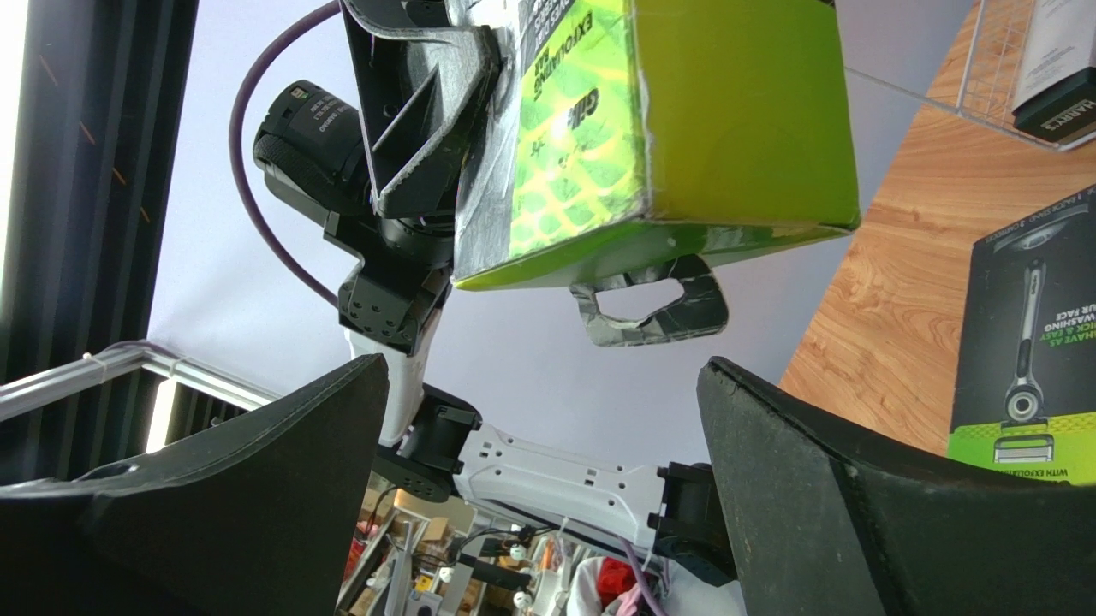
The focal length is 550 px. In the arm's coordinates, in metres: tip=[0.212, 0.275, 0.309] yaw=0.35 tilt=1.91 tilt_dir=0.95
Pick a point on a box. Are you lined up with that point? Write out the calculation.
Box: at (1025, 392)
Where the gripper would land if it went straight down: right of the image
Gap right in the image ≈ 0.092 m (measured in the arm's xy plane; from this camera angle, the point appears left of the landing spot)
Gap up in the image ≈ 0.152 m
Image right, in the arm's axes = (cos(yaw), sin(yaw)) = (cos(0.35), sin(0.35)) = (0.939, 0.343)
Image up, in the arm's axes = (-sin(yaw), cos(yaw)) = (-0.343, 0.939)
Move = gap right × image right + gap up × image up = 0.092 × (0.939, 0.343) + 0.152 × (-0.343, 0.939) = (0.034, 0.174) m
New position = tip + move = (0.212, 0.275) + (0.034, 0.174) = (0.246, 0.449) m
Length of the move = √(0.034² + 0.174²) = 0.177 m
Lined up (within 0.02 m)? 0.177 ≥ 0.02, so no
